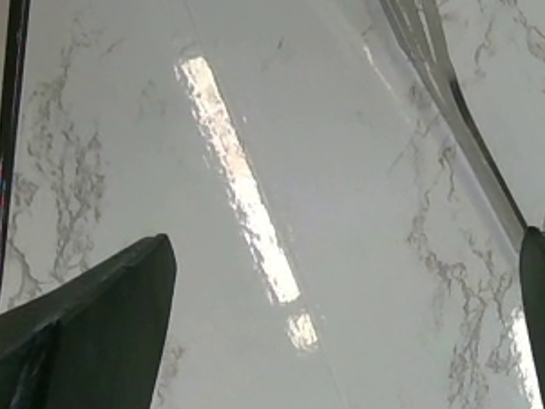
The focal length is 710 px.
> depth of point <113, 344>
Use centimetres. No need to be exact. Leave out the unit.
12
> Quick one: depth of point <134, 122> (centimetres)? No need to be exact. Leave out the unit.
26
> How much is the distance from point <162, 395> to point <210, 15> (centimetres)? No need to be exact. Leave out the unit.
15
